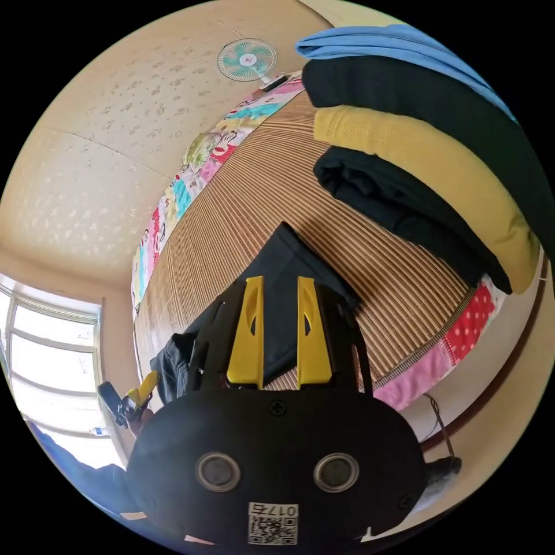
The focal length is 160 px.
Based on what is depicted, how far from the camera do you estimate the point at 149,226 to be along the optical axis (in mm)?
1195

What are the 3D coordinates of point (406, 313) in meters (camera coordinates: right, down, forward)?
(0.178, 0.041, 0.182)

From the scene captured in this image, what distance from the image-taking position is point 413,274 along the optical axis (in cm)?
18.6

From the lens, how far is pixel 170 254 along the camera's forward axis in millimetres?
677

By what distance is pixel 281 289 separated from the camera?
280mm

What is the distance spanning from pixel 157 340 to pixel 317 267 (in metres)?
0.810

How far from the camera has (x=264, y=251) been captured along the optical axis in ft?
1.019

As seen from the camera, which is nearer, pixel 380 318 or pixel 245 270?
pixel 380 318

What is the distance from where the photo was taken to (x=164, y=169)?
96.7 cm

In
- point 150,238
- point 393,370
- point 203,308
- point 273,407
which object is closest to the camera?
point 273,407

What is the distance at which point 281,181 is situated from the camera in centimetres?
37.0

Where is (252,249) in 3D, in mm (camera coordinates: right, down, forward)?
(-61, -80, 370)

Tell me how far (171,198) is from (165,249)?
1.703 feet

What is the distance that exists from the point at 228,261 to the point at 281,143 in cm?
42.2

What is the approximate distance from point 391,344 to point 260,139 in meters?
0.752

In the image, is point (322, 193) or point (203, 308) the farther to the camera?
point (203, 308)

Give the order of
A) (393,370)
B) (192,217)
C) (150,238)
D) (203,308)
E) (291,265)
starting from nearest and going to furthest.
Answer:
(393,370) < (291,265) < (203,308) < (192,217) < (150,238)

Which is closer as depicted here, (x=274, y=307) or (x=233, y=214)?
(x=274, y=307)

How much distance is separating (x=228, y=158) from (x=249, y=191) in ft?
1.193

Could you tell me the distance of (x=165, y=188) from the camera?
1096 millimetres

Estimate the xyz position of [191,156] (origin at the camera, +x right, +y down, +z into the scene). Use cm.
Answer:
(-63.3, -91.8, 85.0)

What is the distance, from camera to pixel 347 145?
0.272 metres

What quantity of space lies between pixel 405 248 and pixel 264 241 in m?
0.278
